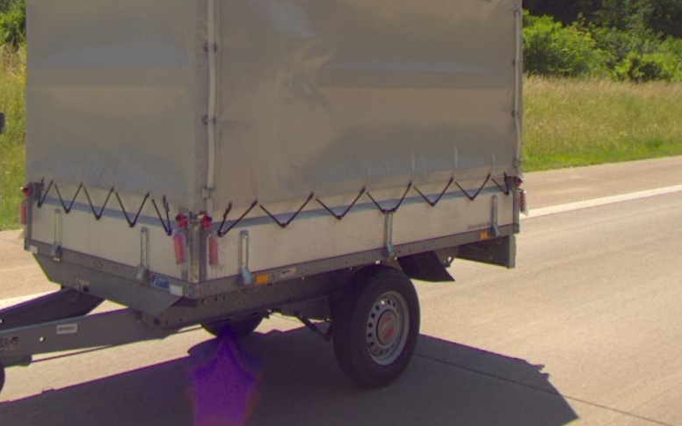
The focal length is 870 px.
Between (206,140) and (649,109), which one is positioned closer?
(206,140)

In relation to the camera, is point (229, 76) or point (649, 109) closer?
point (229, 76)

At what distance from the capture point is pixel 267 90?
12.7ft

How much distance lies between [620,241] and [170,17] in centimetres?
605

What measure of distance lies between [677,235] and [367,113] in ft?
20.9

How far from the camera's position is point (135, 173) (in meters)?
4.64

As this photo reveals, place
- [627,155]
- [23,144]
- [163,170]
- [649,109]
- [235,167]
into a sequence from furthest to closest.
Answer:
[649,109] → [627,155] → [163,170] → [235,167] → [23,144]

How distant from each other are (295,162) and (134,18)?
1396 mm

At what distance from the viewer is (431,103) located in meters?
4.73

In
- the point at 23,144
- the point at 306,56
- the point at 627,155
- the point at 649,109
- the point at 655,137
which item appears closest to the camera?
the point at 23,144

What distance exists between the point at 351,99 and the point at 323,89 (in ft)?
0.83

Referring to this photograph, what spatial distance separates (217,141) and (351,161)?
0.64m

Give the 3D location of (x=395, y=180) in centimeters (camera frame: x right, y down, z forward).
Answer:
(26, -16, 448)

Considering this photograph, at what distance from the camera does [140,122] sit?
4626 millimetres

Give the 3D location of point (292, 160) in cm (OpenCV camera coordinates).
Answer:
(-22, -22, 386)

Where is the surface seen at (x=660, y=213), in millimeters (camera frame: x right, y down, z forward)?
(3732, -60, 11434)

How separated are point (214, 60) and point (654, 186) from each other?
38.1ft

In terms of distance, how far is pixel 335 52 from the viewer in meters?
3.97

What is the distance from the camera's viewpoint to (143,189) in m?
4.61

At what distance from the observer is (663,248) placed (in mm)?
9035

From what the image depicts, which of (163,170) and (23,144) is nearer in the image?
(23,144)

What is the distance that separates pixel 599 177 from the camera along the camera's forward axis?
15.9 metres

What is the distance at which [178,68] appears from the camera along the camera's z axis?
4.32 m
